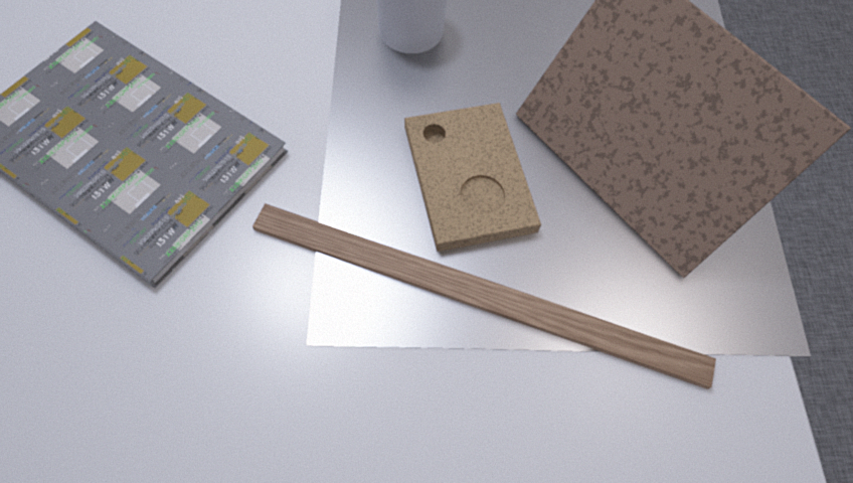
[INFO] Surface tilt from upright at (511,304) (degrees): 90
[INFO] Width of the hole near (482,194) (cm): 3
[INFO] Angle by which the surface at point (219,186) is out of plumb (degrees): 90
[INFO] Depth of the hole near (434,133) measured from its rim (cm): 1
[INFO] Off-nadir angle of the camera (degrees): 26
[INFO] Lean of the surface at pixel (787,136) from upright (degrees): 34
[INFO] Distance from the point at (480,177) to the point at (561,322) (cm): 10
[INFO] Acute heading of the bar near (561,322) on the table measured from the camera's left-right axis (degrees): 20
